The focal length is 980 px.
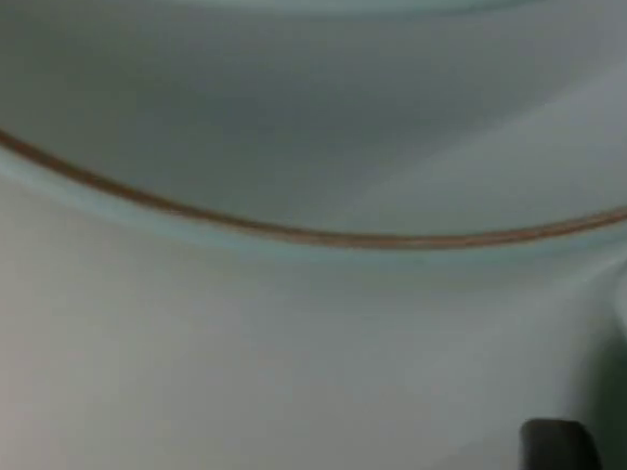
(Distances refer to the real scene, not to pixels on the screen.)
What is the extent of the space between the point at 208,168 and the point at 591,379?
0.185 ft

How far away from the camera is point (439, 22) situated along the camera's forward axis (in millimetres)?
117

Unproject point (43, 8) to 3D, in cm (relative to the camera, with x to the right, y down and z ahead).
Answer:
(-3.0, -2.6, 11.6)

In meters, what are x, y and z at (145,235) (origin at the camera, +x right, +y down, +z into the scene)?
(-0.021, 0.000, 0.125)

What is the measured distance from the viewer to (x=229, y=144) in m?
0.117

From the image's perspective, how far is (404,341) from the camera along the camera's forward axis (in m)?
0.126

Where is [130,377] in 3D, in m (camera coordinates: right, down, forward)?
(-0.023, 0.018, 0.126)

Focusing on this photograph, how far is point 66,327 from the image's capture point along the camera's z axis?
0.126 m

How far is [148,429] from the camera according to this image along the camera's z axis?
12.6 cm

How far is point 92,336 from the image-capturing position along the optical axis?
0.413 ft

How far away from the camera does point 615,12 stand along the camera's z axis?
0.380 ft

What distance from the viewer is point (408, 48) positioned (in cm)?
11.7

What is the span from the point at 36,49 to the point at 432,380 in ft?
0.204

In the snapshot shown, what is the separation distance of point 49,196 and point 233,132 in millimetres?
25

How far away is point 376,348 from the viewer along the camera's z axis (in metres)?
0.126

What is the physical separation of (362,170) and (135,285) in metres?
0.033

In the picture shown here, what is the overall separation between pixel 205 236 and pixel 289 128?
0.056ft
